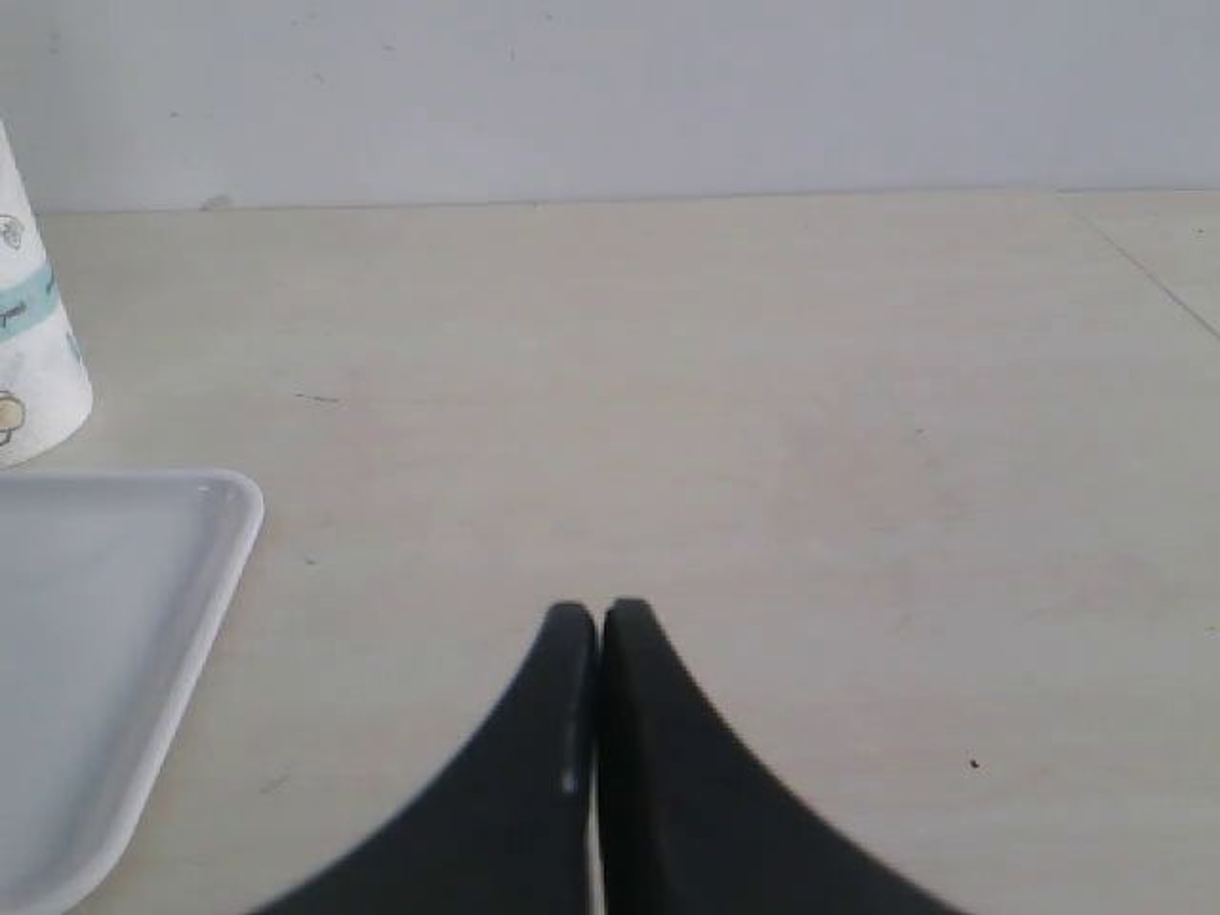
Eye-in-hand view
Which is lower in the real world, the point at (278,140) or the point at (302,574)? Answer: point at (302,574)
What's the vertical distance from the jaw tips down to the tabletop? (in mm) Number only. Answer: 157
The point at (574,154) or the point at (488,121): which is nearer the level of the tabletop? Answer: point at (574,154)
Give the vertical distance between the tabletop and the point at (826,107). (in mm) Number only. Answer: 61
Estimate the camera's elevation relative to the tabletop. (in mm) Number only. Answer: 253
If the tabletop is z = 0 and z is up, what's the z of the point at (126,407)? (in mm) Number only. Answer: 0
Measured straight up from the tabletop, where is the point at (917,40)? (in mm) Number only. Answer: 100
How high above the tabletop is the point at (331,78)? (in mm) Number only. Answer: 84
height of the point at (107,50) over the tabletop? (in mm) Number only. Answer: 104
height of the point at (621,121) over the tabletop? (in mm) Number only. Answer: 55
